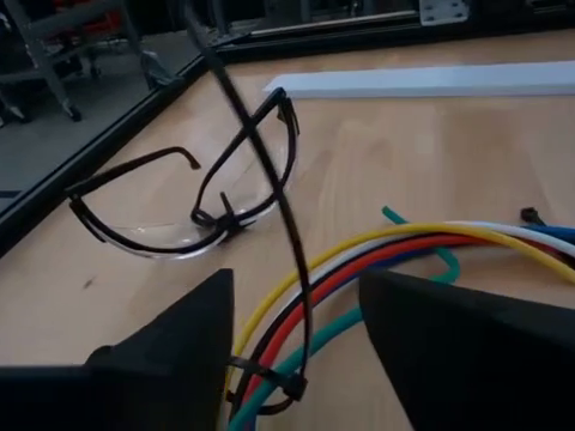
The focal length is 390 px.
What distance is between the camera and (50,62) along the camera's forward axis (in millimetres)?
2965

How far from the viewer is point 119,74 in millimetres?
3729

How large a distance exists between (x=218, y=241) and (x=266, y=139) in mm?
139

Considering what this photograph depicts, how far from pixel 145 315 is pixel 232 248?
6.3 cm

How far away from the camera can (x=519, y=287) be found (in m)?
0.18

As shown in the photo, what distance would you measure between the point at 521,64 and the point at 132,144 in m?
0.38

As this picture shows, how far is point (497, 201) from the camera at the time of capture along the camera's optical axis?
231 millimetres

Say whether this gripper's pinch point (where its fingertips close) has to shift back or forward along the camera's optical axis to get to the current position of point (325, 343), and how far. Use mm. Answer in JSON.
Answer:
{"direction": "forward", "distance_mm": 62}

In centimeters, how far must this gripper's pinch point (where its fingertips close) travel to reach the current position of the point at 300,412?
7.1

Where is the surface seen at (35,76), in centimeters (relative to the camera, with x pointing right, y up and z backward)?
(-199.3, 110.3, -293.5)

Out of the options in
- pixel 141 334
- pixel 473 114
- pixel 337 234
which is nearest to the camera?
pixel 141 334

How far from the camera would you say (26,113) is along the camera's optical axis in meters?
3.22

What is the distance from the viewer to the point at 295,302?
0.622ft

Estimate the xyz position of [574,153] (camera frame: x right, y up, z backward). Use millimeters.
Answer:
(183, 39, -256)

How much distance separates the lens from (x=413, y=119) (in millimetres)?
330

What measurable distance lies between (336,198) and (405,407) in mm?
182

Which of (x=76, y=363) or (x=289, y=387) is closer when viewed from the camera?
(x=289, y=387)

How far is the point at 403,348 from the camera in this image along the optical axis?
0.275 ft

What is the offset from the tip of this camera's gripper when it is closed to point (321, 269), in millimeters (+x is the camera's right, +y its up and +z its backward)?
(14, -9, -98)

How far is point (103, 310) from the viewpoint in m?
0.21

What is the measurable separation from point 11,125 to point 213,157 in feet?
11.92

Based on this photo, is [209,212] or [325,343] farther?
[209,212]

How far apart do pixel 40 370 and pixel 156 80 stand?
1.641 ft

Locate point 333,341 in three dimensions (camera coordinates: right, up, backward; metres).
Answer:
(0.020, -0.056, -0.174)

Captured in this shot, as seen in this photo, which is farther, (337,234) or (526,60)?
(526,60)

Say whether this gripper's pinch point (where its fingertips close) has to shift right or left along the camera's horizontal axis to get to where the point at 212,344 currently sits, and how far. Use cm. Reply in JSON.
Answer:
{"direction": "left", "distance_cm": 1.8}

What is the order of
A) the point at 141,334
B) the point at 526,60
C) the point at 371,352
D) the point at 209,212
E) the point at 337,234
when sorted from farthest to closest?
the point at 526,60 > the point at 209,212 > the point at 337,234 > the point at 371,352 > the point at 141,334
